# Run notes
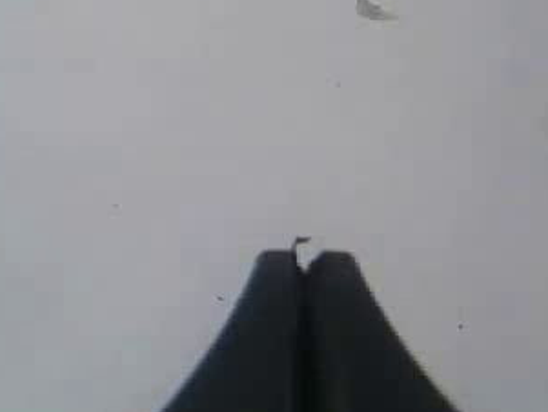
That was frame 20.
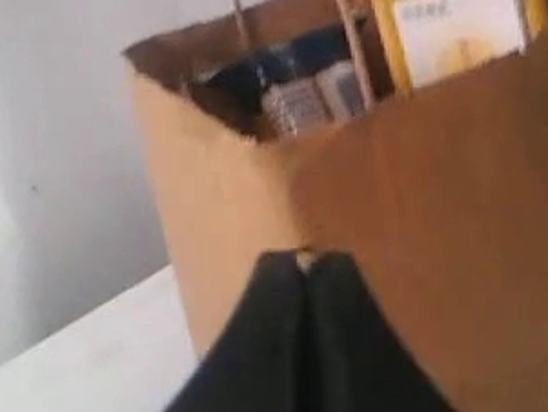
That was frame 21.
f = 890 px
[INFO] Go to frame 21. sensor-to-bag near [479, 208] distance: 0.358 meters
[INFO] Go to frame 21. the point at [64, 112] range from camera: 0.837 meters
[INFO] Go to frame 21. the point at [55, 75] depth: 0.825 meters
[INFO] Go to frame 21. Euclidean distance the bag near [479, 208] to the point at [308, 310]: 0.270 meters
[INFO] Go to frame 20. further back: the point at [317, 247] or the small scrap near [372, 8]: the small scrap near [372, 8]
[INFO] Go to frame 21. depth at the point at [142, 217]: 0.907 meters
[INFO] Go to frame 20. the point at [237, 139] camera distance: 0.415 meters
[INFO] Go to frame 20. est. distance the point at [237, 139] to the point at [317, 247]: 0.075 meters
